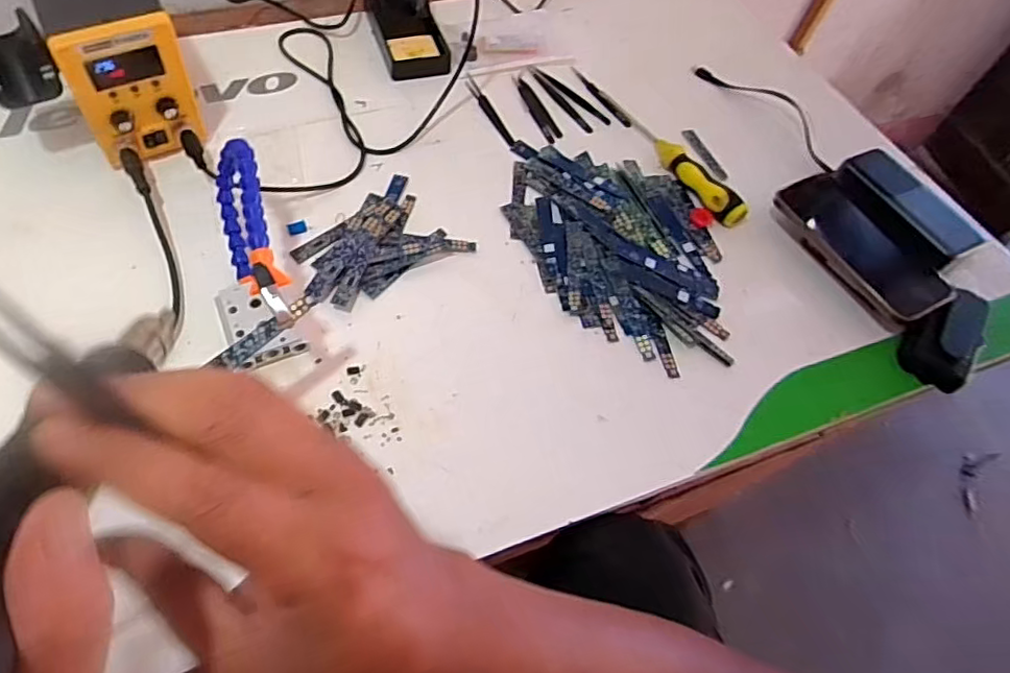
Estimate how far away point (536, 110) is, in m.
0.675
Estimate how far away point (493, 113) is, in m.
0.662
